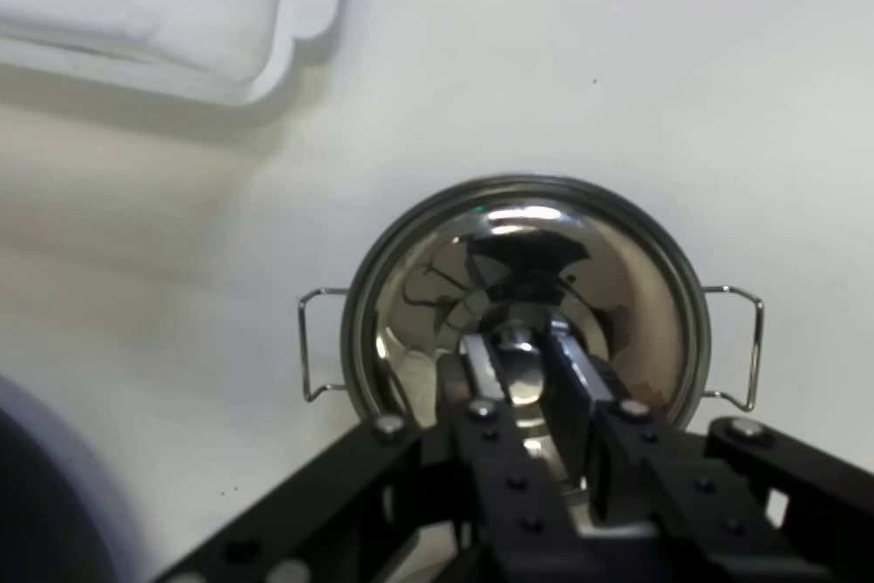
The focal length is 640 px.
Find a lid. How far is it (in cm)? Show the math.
Pixel: (517, 244)
Opposite edges: (348, 300), (704, 300)
Span in the image = 704 - 348 = 356 px
Real span ~ 10.3 cm
Distance = focal length * real span / span in the image = 640 * 10.3 / 356 = 18.5 cm
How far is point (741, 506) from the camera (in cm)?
9.5
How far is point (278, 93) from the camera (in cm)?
20.4
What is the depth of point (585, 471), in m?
0.13
